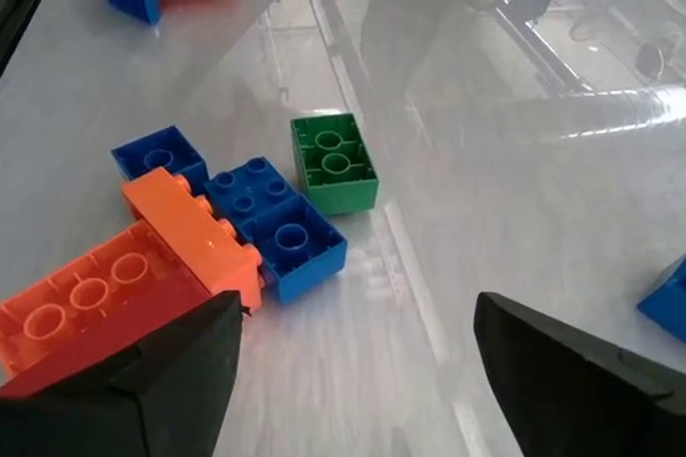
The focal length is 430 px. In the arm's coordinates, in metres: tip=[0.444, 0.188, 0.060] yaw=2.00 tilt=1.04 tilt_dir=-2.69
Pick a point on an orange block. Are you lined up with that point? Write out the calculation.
Orange block: pixel (92, 300)
Spot straight below the gripper: (351, 392)
Gap right in the image: about -0.091 m
Gap up in the image: about 0.023 m
Image right, in the arm's axes = (cos(yaw), sin(yaw)) = (cos(2.00), sin(2.00)) = (-0.416, 0.909)
Image up, in the arm's axes = (-sin(yaw), cos(yaw)) = (-0.909, -0.416)
Move = gap right * image right + gap up * image up = -0.091 * (-0.416, 0.909) + 0.023 * (-0.909, -0.416) = (0.017, -0.092) m
Goal = tip + move = (0.444, 0.188) + (0.017, -0.092) = (0.461, 0.096) m
Length of the move = sqrt(0.017^2 + (-0.092)^2) = 0.094 m
Lined up (within 0.02 m)? 0.094 >= 0.02, so no
